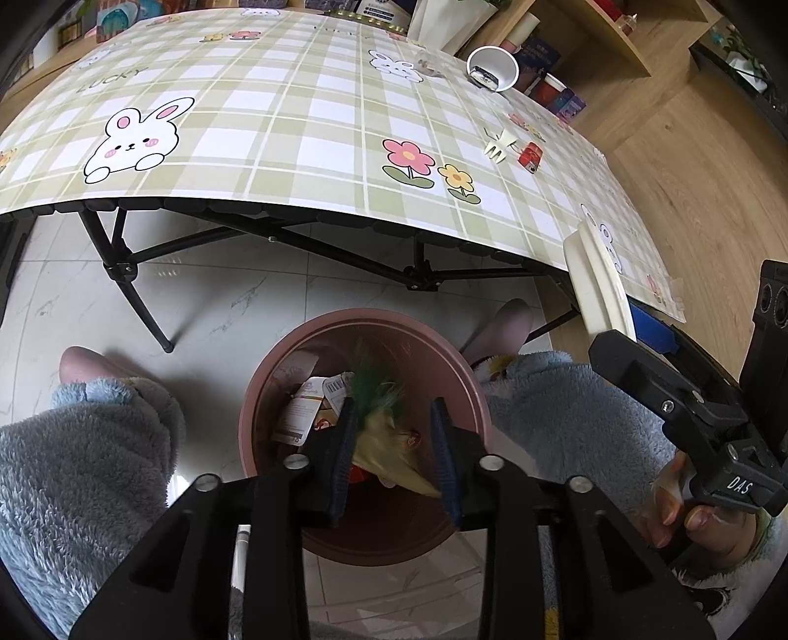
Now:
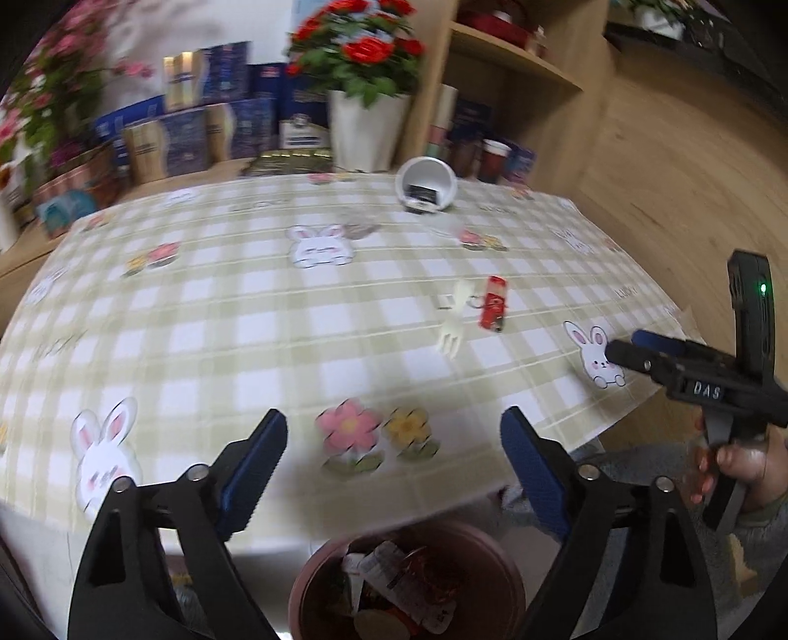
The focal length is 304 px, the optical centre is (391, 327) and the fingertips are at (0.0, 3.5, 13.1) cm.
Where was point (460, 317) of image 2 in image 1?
[504, 147]
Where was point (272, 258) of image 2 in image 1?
[352, 58]
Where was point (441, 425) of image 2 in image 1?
[483, 191]
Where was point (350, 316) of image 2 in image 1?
[418, 106]
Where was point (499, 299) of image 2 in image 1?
[535, 155]
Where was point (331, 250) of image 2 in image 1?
[404, 71]
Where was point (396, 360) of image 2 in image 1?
[451, 141]
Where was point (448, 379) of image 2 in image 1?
[491, 171]
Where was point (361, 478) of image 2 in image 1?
[414, 187]
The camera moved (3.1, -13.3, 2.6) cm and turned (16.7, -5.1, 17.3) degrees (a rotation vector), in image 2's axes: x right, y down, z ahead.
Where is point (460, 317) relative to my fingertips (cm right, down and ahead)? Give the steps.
Same point in image 1: (504, 147)
Lens distortion: too large to triangulate
Estimated depth: about 28.8 cm
Right of the camera = (x - centre x) * depth / focal length = (460 - 391) * 28.8 / 304 = 6.5 cm
Down from the camera = (y - centre y) * depth / focal length = (317 - 327) * 28.8 / 304 = -0.9 cm
From the fingertips = (right, down, depth) - fingertips = (6.5, -0.9, 28.8) - (0.0, 3.5, 13.1) = (6.5, -4.4, 15.7) cm
If I closed now, would that point be between the fingertips? no
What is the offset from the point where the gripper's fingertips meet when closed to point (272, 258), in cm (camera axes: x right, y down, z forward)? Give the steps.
Same point in image 1: (352, 58)
Lens distortion: too large to triangulate
Estimated depth: about 30.8 cm
Right of the camera: about -13.0 cm
Down from the camera: about -7.5 cm
From the fingertips = (right, down, depth) - fingertips = (-13.0, -7.5, 30.8) - (0.0, 3.5, 13.1) = (-13.0, -11.0, 17.7) cm
If I closed now, would that point be between the fingertips? no
